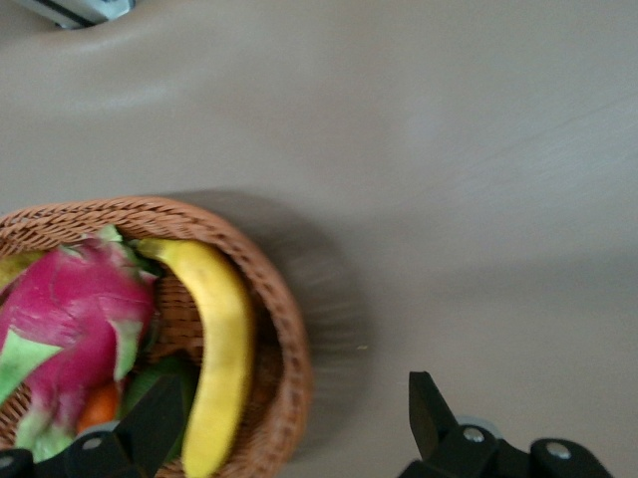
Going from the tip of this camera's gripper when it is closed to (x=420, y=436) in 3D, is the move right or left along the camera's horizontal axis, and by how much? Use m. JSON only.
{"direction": "right", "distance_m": 0.045}

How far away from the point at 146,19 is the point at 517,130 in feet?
1.068

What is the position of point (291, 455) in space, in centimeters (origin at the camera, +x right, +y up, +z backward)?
(-2.7, -19.5, -34.8)

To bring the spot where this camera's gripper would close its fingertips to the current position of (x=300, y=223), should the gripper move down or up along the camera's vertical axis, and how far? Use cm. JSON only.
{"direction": "up", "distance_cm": 7.4}

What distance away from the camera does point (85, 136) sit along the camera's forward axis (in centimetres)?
36.6

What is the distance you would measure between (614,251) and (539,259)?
0.048 m

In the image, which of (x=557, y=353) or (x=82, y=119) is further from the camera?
(x=82, y=119)

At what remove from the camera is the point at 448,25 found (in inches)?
11.07

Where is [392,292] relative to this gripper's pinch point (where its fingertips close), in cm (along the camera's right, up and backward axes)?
(6.8, 1.8, -14.7)

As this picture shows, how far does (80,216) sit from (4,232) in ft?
0.267

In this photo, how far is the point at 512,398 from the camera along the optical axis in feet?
0.969

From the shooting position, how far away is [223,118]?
1.085 feet

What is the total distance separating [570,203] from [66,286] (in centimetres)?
36.1

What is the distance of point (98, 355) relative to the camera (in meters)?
0.269

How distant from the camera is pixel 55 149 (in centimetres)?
37.5

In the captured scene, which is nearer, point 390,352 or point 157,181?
point 390,352

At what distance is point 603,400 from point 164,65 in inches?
17.51

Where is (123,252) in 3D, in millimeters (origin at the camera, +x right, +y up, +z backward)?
(-150, -9, -291)

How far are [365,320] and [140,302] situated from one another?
0.585ft

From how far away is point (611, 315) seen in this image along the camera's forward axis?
0.896 feet

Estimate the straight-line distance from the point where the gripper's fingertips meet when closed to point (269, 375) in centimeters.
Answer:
16.2

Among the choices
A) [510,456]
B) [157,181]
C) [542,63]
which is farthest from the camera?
[157,181]

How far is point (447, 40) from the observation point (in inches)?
11.11

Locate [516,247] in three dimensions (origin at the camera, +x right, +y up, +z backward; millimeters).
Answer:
(145, -5, -284)

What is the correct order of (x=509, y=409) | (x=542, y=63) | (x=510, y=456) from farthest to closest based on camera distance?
(x=509, y=409) > (x=542, y=63) > (x=510, y=456)

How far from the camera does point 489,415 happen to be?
301 mm

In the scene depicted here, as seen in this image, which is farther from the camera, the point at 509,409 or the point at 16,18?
the point at 16,18
